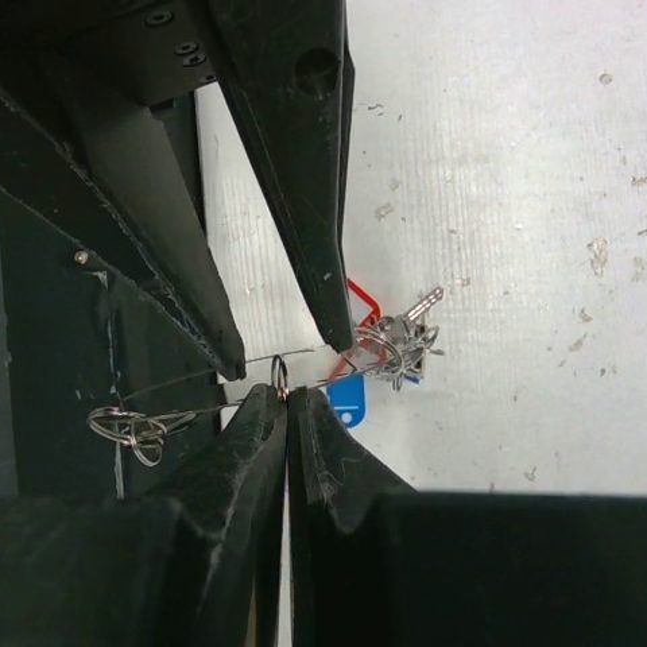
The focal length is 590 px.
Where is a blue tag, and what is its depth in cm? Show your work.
Pixel: (347, 390)
Edge pixels: (343, 379), (358, 424)
Apparent size = sqrt((358 - 343)^2 + (424 - 379)^2) = 47 px
Real size: about 2.8 cm
Distance = focal length * real size / apparent size = 590 * 2.8 / 47 = 35.1 cm
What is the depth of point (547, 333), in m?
0.33
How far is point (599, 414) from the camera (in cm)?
32.9
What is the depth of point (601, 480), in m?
0.33
